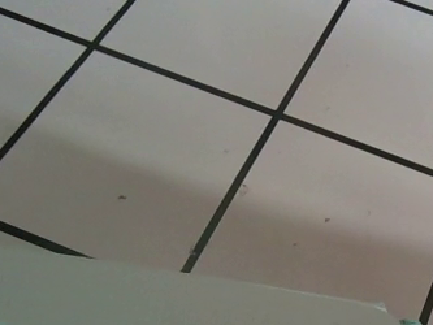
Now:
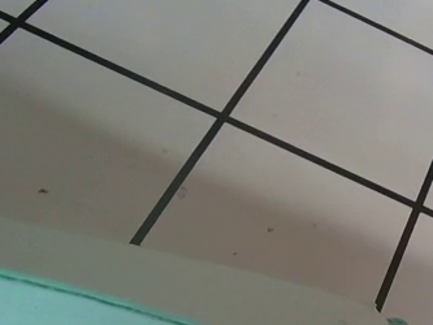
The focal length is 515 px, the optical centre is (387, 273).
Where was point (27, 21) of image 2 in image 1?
[101, 43]
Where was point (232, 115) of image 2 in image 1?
[286, 112]
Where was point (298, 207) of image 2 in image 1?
[353, 196]
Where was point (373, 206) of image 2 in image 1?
[427, 190]
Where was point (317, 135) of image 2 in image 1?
[369, 125]
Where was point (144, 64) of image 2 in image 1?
[204, 71]
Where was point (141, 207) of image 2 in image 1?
[207, 206]
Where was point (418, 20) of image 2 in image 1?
out of view
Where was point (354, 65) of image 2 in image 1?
[401, 52]
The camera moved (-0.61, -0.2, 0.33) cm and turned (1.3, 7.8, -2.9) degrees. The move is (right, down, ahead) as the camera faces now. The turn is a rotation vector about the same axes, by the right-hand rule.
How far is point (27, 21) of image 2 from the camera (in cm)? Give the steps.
In image 1: (101, 43)
Lens distortion: small
With the camera's turn undone = (101, 43) rotated by (-1.3, -7.8, 2.9) degrees = (18, 20)
Parallax in x = 18 - 27 = -9 px, too small to triangulate
Depth by eye ≈ 23.2 cm
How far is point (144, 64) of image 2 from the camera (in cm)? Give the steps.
In image 1: (204, 71)
Lens distortion: small
With the camera's turn undone = (204, 71) rotated by (-1.3, -7.8, 2.9) degrees = (134, 62)
Parallax in x = 134 - 144 = -10 px
Pixels from centre = 134 - 387 = -253 px
Depth = (focal length · move right - pixels from centre · move ahead) / parallax = (515 · (-0.61) - (-253) · 0.33) / (-10) = (-314.15 - (-83.49)) / (-10) = -230.66 / (-10) = 23.1 cm
